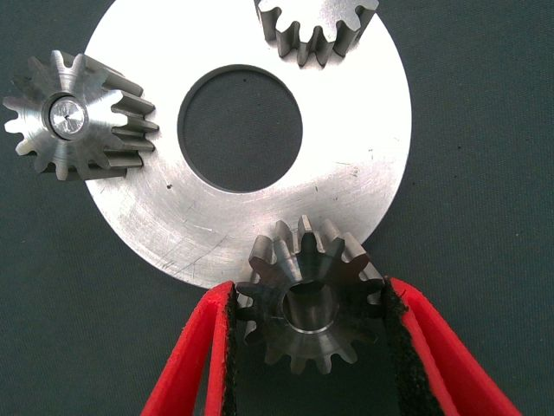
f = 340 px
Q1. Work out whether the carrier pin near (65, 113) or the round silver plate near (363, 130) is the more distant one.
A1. round silver plate

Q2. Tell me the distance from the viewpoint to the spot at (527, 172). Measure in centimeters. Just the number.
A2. 13.9

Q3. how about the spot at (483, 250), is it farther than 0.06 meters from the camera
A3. yes

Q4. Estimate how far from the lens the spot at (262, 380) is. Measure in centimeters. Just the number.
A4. 15.3

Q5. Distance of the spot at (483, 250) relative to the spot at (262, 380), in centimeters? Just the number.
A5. 11.5

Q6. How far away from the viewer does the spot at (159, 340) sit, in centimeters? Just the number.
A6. 15.2

